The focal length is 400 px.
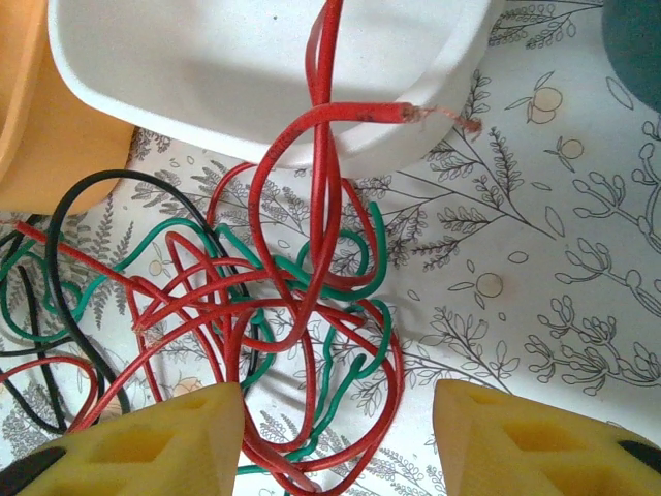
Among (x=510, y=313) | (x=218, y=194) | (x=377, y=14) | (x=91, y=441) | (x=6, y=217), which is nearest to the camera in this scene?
(x=91, y=441)

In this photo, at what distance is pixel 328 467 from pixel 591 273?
0.117 m

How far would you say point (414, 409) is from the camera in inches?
5.95

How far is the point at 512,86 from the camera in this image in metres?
0.148

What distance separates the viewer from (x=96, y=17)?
0.159 meters

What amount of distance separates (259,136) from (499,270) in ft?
0.383

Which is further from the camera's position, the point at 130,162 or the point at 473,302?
the point at 130,162

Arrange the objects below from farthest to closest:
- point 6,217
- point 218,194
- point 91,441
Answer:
point 6,217
point 218,194
point 91,441

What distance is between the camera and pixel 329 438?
0.534 feet

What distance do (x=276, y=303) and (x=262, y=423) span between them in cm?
6.0

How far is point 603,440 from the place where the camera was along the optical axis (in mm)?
63

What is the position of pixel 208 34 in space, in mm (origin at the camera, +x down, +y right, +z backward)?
(-106, -63, -200)

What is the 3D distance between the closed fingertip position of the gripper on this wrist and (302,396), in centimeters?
8.2

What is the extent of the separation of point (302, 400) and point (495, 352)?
0.262ft

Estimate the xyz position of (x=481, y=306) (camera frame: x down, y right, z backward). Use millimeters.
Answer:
(21, 54, -145)

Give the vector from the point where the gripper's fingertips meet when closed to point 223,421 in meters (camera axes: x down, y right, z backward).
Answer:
(-0.001, -0.023, 0.013)

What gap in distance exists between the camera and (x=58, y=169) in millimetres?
179

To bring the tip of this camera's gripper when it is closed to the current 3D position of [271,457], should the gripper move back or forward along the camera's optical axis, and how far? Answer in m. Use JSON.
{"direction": "forward", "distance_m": 0.044}

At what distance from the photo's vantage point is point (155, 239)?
20.8cm

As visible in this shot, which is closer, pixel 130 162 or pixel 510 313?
pixel 510 313

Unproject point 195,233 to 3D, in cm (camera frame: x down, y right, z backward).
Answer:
(-0.7, -6.7, -19.6)

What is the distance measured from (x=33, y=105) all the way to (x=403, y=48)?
14.9 cm

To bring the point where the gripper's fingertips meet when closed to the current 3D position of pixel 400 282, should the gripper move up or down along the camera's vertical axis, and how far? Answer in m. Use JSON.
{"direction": "up", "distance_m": 0.022}

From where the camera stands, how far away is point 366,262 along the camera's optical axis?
16.2cm

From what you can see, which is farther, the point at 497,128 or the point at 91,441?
the point at 497,128

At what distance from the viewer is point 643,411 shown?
12.5 centimetres

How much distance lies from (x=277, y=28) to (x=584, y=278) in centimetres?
16.6
